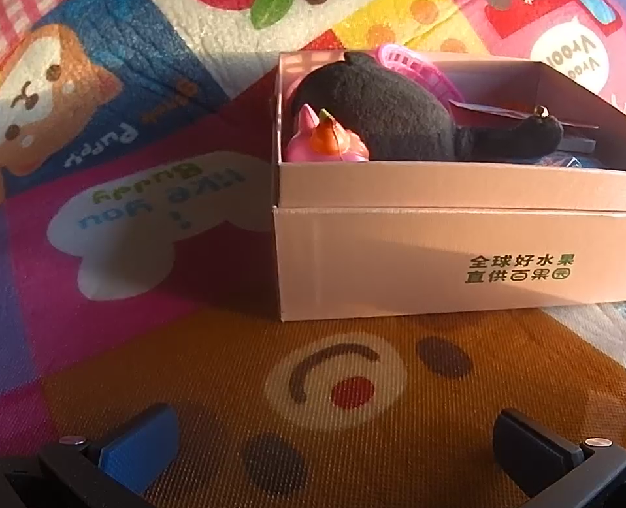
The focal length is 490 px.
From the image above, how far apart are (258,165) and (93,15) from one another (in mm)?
233

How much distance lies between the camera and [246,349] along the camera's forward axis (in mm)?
186

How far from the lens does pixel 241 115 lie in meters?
0.37

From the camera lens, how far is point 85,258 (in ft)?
0.77

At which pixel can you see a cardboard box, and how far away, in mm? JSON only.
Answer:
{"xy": [485, 262], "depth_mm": 185}

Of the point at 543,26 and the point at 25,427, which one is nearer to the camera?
the point at 25,427

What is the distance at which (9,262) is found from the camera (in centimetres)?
23.4

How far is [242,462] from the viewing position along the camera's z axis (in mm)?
144

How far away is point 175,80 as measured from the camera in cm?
37.6

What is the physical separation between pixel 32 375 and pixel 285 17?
0.32 meters

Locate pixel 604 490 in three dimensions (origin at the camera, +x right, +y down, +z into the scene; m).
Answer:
(0.051, 0.040, 0.067)

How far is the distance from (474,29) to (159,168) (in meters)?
0.27

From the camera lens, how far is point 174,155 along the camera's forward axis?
0.35 metres

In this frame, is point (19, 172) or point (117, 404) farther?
point (19, 172)

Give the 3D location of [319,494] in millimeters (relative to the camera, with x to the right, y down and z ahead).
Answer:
(2, 72, 134)

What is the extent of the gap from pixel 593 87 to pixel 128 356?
41.2 cm

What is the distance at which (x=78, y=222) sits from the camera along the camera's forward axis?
0.875ft

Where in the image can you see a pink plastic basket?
(416, 66)

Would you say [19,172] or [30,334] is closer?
[30,334]

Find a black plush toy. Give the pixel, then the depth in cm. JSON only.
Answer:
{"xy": [387, 115], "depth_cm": 21.6}
